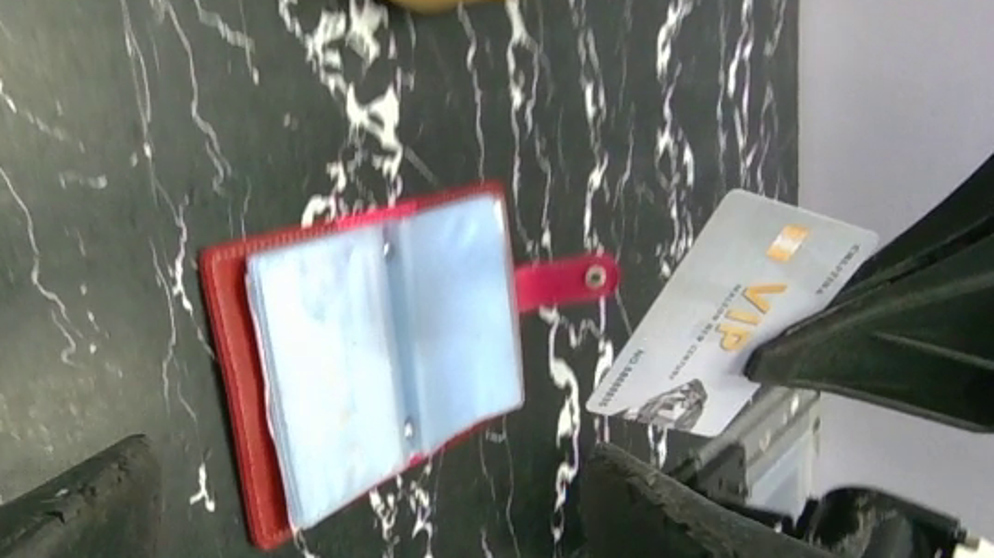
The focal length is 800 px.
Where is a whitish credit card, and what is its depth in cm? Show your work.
Pixel: (767, 266)
Edge pixels: (657, 423), (808, 213)
Size in the image = sqrt((808 - 657)**2 + (423 - 213)**2) = 259 px
True size ~ 8.2 cm
Distance from the camera = focal length * true size / size in the image = 800 * 8.2 / 259 = 25.3 cm
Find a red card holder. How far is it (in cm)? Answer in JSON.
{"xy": [566, 281], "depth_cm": 37.6}
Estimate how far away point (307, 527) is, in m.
0.28
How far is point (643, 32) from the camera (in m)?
0.44
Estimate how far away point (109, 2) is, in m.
0.22
